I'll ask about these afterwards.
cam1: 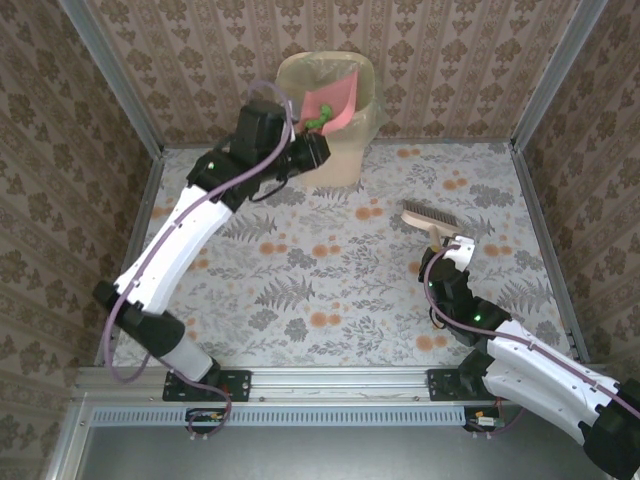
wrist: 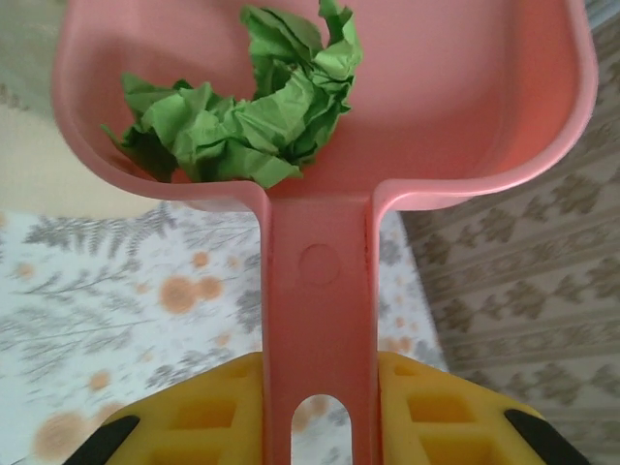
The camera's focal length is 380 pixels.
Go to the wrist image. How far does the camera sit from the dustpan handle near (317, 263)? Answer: Approx. 7.9 cm.
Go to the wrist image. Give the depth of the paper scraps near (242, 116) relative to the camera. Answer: Approx. 9.5 cm.
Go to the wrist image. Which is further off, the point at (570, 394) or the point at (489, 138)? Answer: The point at (570, 394).
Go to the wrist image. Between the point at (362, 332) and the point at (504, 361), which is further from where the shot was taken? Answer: The point at (504, 361).
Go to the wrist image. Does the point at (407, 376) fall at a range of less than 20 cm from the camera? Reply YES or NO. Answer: YES.
